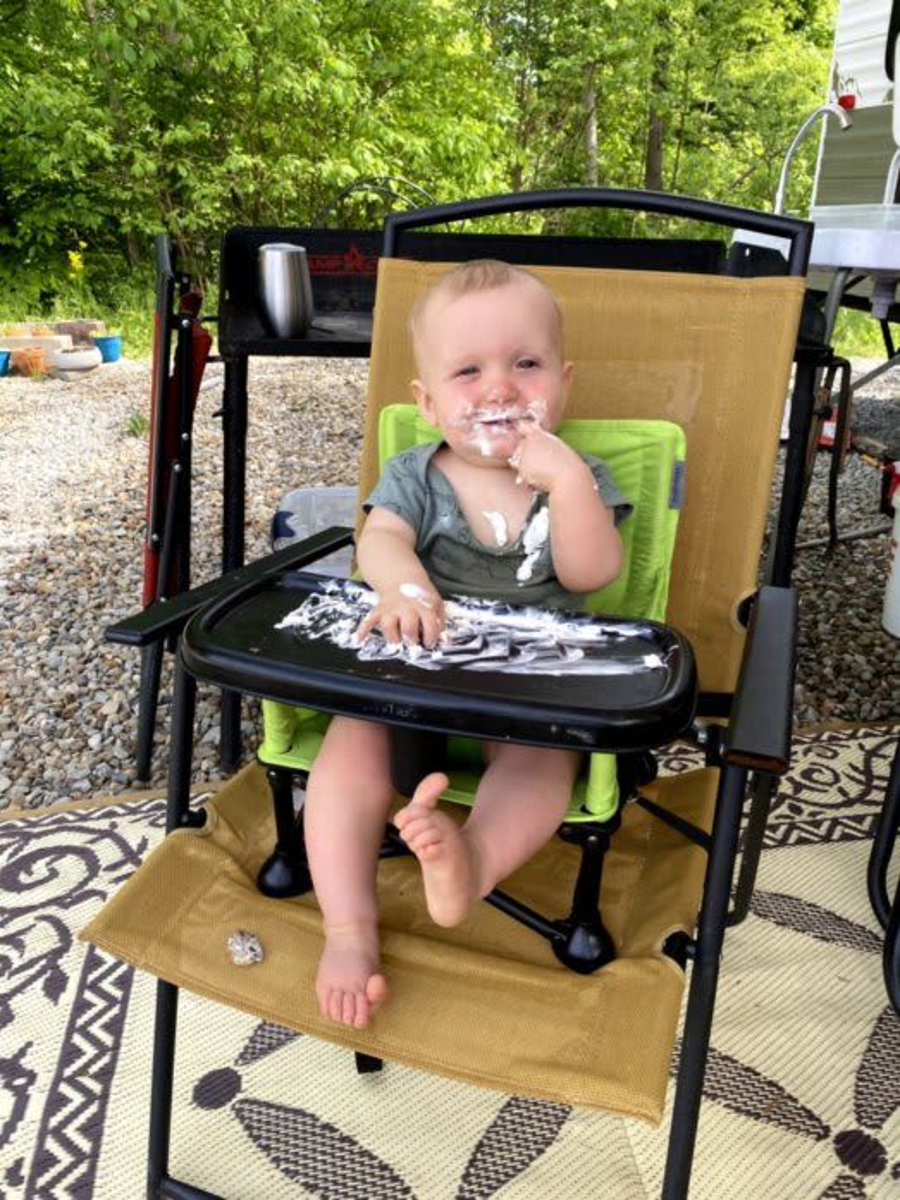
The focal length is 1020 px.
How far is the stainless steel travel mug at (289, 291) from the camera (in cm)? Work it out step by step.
Opposite edges: (280, 242), (290, 339)
Real size ≈ 22.5 cm
Size in pixels = sqrt((290 - 280)^2 + (339 - 242)^2) = 98 px
Depth = focal length * real size / size in pixels = 1020 * 22.5 / 98 = 234.2 cm
